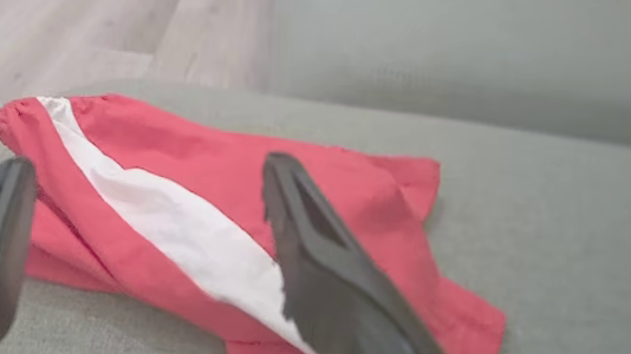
Weighing the point at (0, 243) against the point at (625, 166) for camera distance, the nearer is the point at (0, 243).
A string stretched from the point at (625, 166) to the point at (518, 290) would measure 7.5 inches.
The point at (158, 26) has a depth from the camera of 55.0 inches.
Relative to the camera, the point at (518, 290) sits at a depth of 13.1 inches.
The distance between the lens and the point at (444, 39) is 26.7 inches.
The depth of the point at (454, 138) is 18.3 inches.
The point at (158, 26) lies at a distance from the point at (454, 138) of about 43.5 inches.
